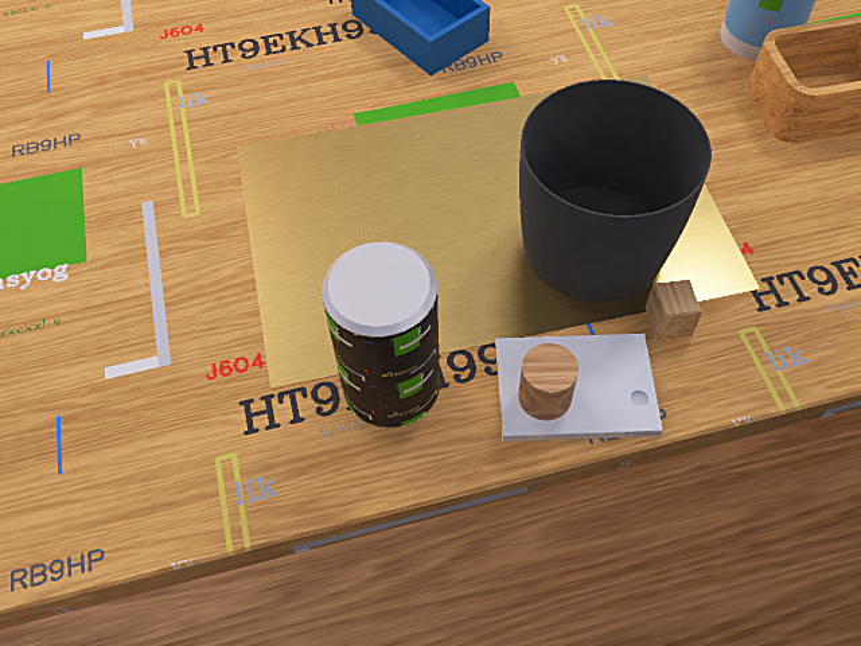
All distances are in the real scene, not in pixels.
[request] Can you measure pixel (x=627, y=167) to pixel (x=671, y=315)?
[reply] 135 millimeters
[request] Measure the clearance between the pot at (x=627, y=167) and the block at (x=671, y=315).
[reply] 9 millimeters
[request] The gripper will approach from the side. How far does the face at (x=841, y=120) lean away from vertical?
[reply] 0 degrees
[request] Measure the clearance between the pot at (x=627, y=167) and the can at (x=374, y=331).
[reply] 98 millimeters
